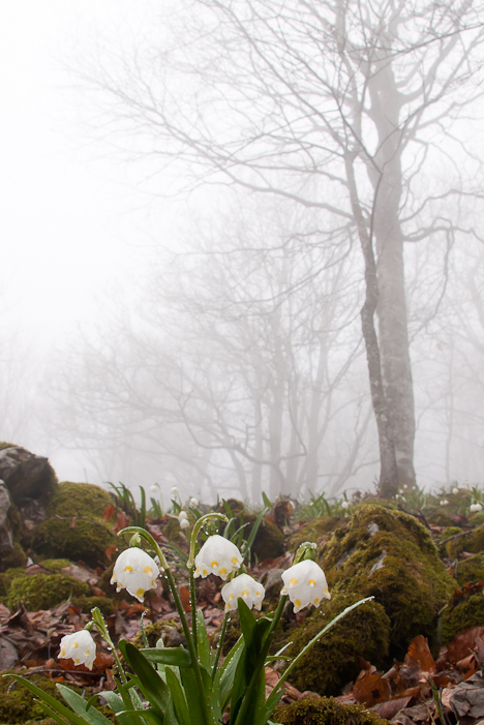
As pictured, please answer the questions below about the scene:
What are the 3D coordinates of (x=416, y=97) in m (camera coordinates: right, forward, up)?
(3.57, 11.45, 5.37)

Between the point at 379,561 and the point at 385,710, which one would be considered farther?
the point at 379,561

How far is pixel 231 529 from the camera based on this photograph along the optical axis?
14.9 ft

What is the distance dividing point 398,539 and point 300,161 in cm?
1195

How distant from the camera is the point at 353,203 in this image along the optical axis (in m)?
8.28

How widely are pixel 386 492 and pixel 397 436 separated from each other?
4.43 ft

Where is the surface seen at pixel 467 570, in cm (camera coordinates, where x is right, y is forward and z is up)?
(132, 313, -122)

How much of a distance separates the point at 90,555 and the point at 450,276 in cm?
2255

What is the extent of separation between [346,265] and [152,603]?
19.5m

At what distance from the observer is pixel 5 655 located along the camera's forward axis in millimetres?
2765

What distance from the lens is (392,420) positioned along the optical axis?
862 centimetres

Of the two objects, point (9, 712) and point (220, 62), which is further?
point (220, 62)

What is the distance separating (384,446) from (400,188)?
5.31 metres

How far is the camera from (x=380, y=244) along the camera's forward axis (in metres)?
10.3

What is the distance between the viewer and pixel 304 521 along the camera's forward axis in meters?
6.19

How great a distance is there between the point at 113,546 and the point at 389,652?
2.44 m

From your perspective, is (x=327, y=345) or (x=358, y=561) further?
(x=327, y=345)

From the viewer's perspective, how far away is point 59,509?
17.1 feet

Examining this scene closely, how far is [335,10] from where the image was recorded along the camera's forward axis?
828cm

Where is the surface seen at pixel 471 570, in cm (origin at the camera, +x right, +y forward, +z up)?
(133, 311, -121)

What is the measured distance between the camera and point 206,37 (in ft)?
35.9

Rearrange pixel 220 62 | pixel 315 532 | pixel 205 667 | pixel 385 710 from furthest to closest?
pixel 220 62 > pixel 315 532 > pixel 385 710 > pixel 205 667

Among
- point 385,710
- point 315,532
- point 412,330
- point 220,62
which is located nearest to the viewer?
point 385,710
